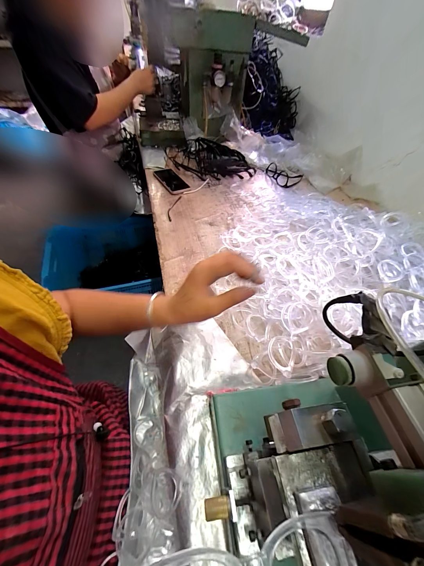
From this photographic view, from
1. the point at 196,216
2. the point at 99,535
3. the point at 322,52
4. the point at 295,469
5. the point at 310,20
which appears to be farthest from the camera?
the point at 322,52

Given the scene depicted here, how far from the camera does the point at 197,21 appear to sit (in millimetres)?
801

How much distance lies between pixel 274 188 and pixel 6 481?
1028mm

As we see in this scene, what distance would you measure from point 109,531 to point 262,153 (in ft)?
4.418

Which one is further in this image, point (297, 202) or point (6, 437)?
point (297, 202)

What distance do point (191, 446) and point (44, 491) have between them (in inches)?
7.88

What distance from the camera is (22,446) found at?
0.677 ft

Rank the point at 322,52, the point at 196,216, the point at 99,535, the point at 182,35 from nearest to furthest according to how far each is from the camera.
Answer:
the point at 99,535, the point at 196,216, the point at 182,35, the point at 322,52

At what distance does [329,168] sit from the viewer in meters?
1.051

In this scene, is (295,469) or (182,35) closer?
(295,469)

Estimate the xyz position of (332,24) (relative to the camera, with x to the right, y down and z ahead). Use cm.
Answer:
(55.2, -118.2, 104.0)

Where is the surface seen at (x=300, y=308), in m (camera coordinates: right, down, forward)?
(0.184, 0.052, 0.470)

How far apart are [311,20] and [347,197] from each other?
2.709ft

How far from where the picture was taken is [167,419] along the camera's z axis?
0.383m

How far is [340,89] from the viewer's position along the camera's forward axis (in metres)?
1.325

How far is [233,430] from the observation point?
0.335 meters

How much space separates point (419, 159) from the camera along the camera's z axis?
799 mm

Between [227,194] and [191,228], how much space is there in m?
0.263

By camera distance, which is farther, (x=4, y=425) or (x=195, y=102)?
(x=195, y=102)

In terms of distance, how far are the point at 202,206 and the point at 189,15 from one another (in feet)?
2.225

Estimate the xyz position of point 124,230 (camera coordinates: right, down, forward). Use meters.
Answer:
(-0.568, -0.338, 1.470)

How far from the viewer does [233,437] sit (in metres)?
0.329

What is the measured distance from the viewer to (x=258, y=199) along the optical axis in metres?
0.849
